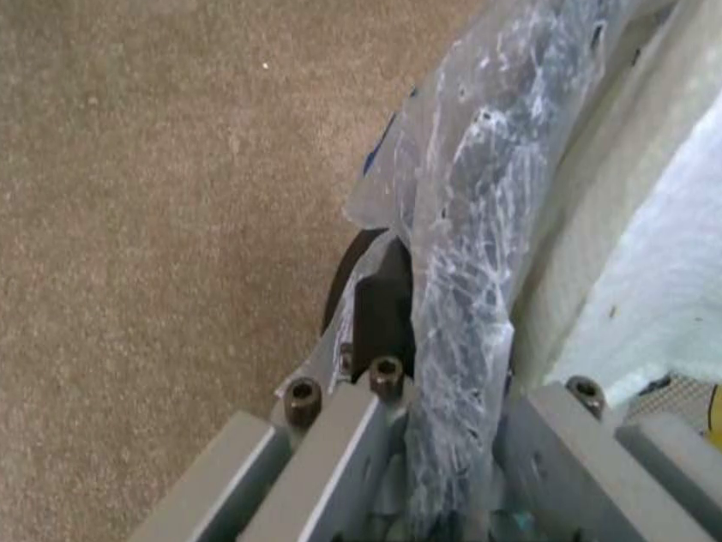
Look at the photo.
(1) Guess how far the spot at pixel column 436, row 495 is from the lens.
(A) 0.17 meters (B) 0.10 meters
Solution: B
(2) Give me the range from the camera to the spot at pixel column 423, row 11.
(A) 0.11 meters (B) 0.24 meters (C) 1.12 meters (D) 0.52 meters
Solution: D
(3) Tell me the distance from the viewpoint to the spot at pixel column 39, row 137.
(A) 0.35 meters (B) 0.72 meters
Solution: A
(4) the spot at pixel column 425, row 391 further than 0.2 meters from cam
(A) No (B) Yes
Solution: A
